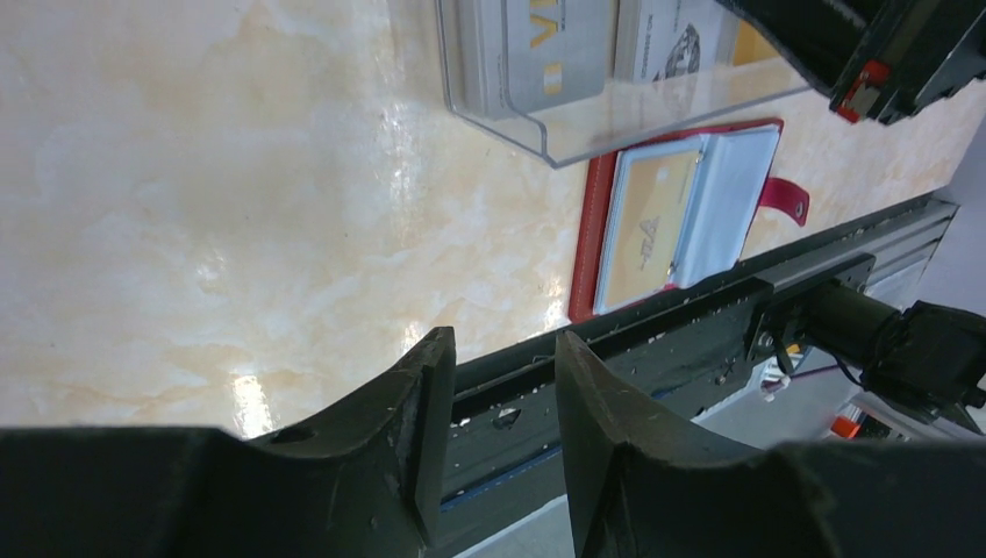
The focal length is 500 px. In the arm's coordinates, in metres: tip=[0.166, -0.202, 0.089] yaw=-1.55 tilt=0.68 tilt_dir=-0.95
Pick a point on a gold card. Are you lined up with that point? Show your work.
Gold card: pixel (662, 174)
Spot straight below the gripper: (395, 248)
Offset right in the image ≈ 0.146 m
Offset up in the image ≈ 0.009 m
Image right, in the arm's axes = (cos(yaw), sin(yaw)) = (cos(-1.55), sin(-1.55)) = (0.021, -1.000)
Image up, in the arm's axes = (-sin(yaw), cos(yaw)) = (1.000, 0.021)
Move = offset right · image right + offset up · image up = 0.146 · (0.021, -1.000) + 0.009 · (1.000, 0.021) = (0.012, -0.146) m
Goal = tip + move = (0.166, -0.202) + (0.012, -0.146) = (0.178, -0.348) m
Distance to move = √(0.012² + (-0.146)²) = 0.146 m
Lined up (within 0.02 m)? 0.146 ≥ 0.02, so no
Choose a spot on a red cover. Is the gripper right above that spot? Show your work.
Red cover: pixel (781, 197)
Spot straight below the gripper: (395, 248)
Offset right in the image ≈ 0.263 m
Offset up in the image ≈ -0.023 m, after correcting for the viewing angle (in raw pixels, the point is above the landing spot)
Image right, in the arm's axes = (cos(yaw), sin(yaw)) = (cos(-1.55), sin(-1.55)) = (0.021, -1.000)
Image up, in the arm's axes = (-sin(yaw), cos(yaw)) = (1.000, 0.021)
Move = offset right · image right + offset up · image up = 0.263 · (0.021, -1.000) + (-0.023) · (1.000, 0.021) = (-0.017, -0.263) m
Goal = tip + move = (0.166, -0.202) + (-0.017, -0.263) = (0.149, -0.465) m
Distance to move = √((-0.017)² + (-0.263)²) = 0.264 m
Lined up (within 0.02 m)? 0.264 ≥ 0.02, so no
